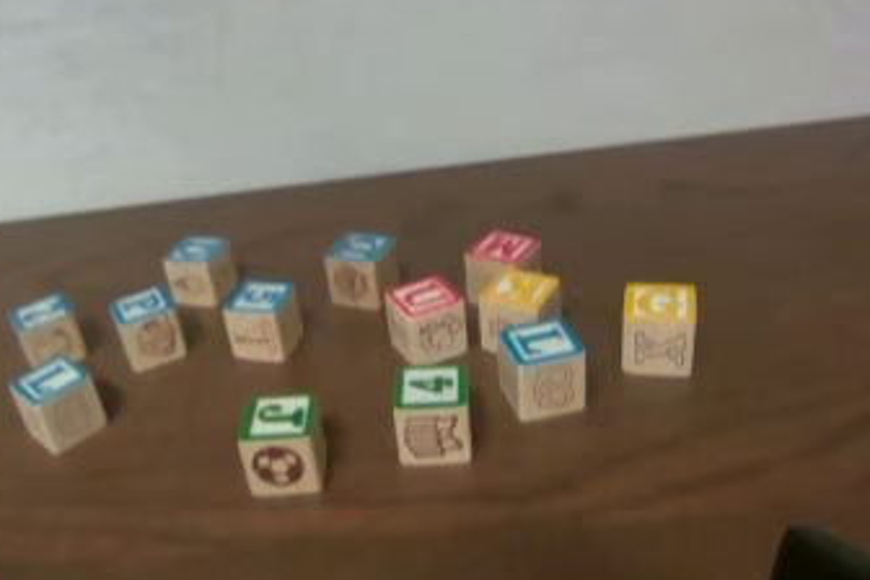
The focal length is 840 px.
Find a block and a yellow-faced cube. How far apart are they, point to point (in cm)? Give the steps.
Block: pixel (658, 304), depth: about 37.3 cm
Yellow-faced cube: pixel (521, 296), depth: about 39.5 cm
Offset across the image: about 5.6 cm
Depth offset = 39.5 - 37.3 = 2.2 cm
Straight-line distance = sqrt(offset across the image^2 + depth offset^2) = sqrt(5.6^2 + 2.2^2) = 6.0 cm
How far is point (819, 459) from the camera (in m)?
0.320
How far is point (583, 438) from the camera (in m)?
0.350
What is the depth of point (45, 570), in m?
0.333
